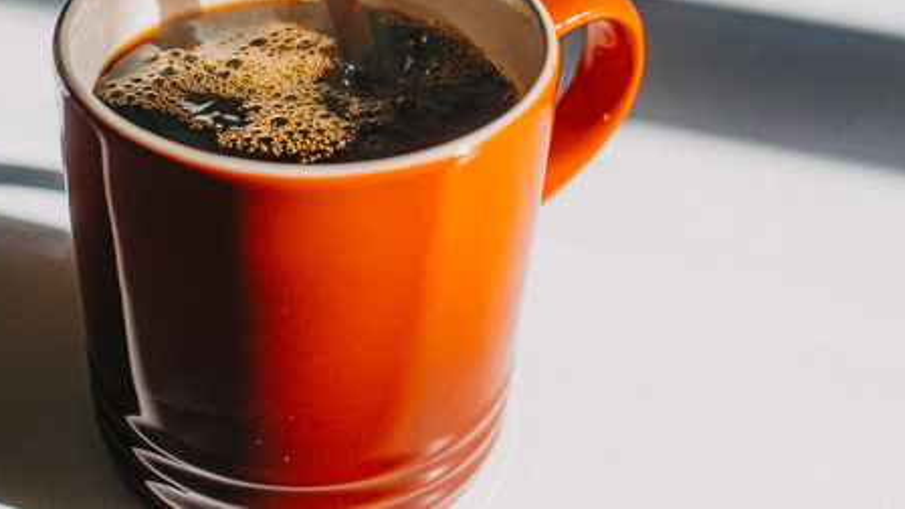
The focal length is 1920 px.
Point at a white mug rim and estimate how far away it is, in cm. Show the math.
Pixel: (312, 168)
Edges: (61, 79), (554, 63)
Span in the image = sqrt((554 - 61)^2 + (79 - 63)^2) = 493 px
Physical span: about 7.8 cm
Distance from the camera = focal length * physical span / span in the image = 1920 * 7.8 / 493 = 30.4 cm
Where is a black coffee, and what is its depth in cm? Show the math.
Pixel: (302, 83)
Edges: (99, 79), (516, 91)
Span in the image = sqrt((516 - 99)^2 + (91 - 79)^2) = 417 px
Physical span: about 7.7 cm
Distance from the camera = focal length * physical span / span in the image = 1920 * 7.7 / 417 = 35.5 cm
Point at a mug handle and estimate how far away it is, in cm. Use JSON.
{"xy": [592, 69], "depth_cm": 36.5}
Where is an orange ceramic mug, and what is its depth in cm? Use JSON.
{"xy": [322, 253], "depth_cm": 30.3}
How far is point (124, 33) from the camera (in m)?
0.358
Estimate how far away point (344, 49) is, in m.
0.368
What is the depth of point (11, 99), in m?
0.451
